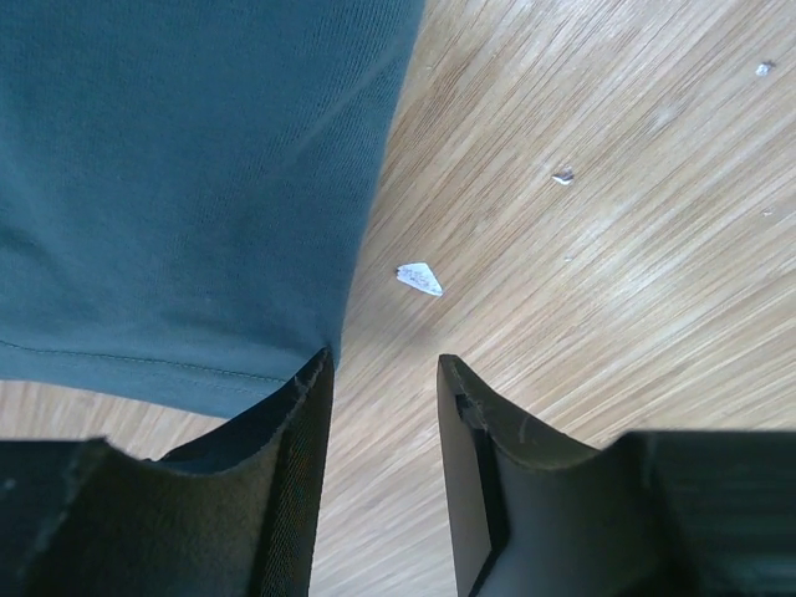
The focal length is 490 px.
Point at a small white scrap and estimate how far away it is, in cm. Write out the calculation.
Location: (416, 274)
Edges: (399, 266), (440, 285)
Apparent size = √((440 − 399)² + (285 − 266)²) = 45 px
True size ≈ 1.4 cm
Depth = focal length × true size / apparent size = 490 × 1.4 / 45 = 15.2 cm
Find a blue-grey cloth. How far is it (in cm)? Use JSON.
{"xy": [192, 146], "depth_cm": 10.6}
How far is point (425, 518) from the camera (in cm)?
26.3
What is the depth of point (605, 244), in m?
0.136
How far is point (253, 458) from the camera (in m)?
0.069
